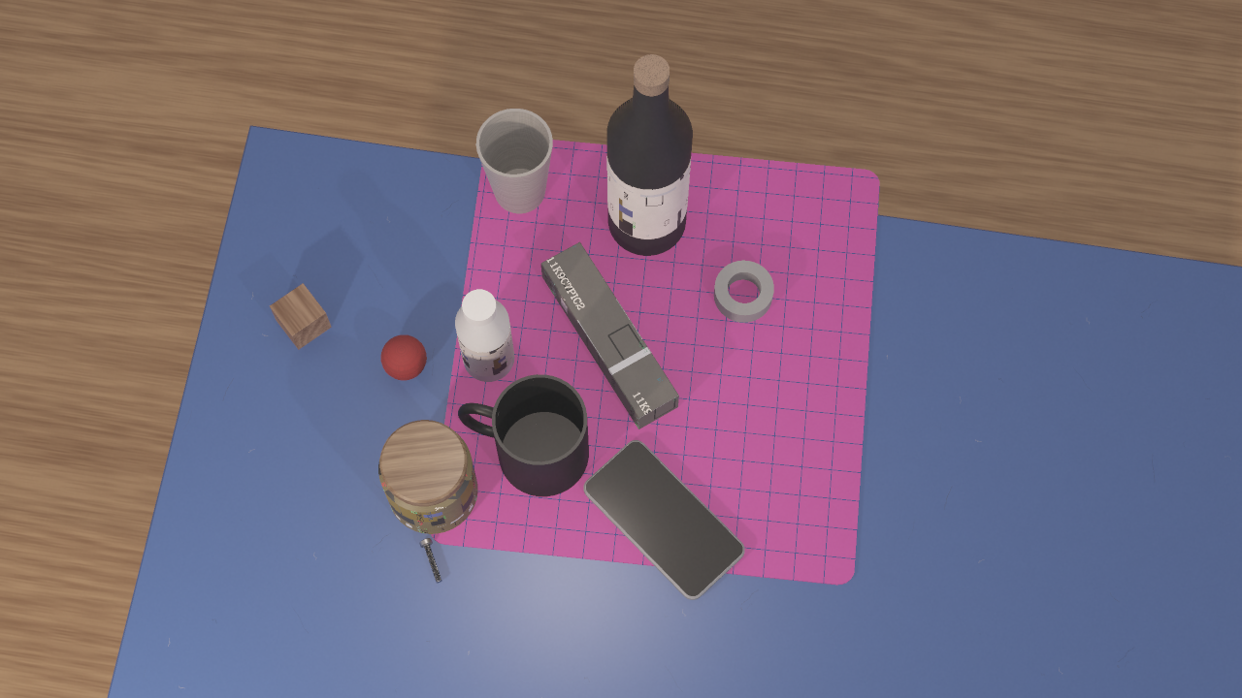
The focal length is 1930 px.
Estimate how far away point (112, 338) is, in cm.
255.4
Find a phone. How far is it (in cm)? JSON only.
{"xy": [664, 520], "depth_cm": 176.6}
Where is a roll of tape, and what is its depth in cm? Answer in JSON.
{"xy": [749, 274], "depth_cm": 184.4}
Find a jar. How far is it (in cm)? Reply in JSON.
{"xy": [428, 476], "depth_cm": 168.6}
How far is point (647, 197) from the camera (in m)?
1.741
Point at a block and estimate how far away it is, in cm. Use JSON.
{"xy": [300, 316], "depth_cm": 180.6}
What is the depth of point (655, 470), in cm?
178.3
